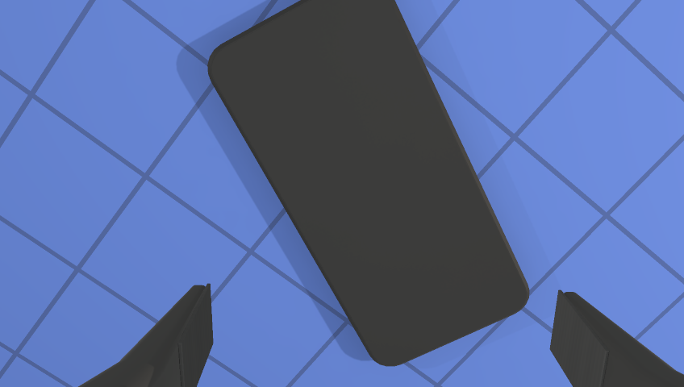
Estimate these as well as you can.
Pixel 282,193 sits on which side of the fingers, left or right? -> Left
Pixel 620,81 sits on which side of the fingers, left or right? -> Right
Pixel 182,3 sits on which side of the fingers, left or right? -> Left
In gripper-forward terms, how far away is the phone from the tips? A rough figure will do. -> About 106 millimetres
In gripper-forward terms, how far away is pixel 620,81 from the tips? A rough figure will do. -> About 115 millimetres
Is pixel 282,193 beyond where the jaws end up after a 60 millimetres advance along their pointing direction? Return a boolean. -> True
What is the up/down distance the TCP must travel in the tool frame to align with the phone? A rough figure will do. -> 4 millimetres up
